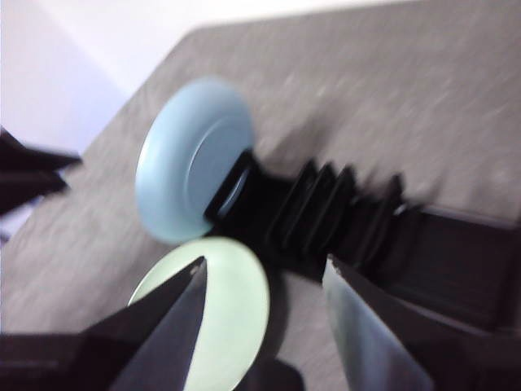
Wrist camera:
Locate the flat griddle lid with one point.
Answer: This photo doesn't show any flat griddle lid.
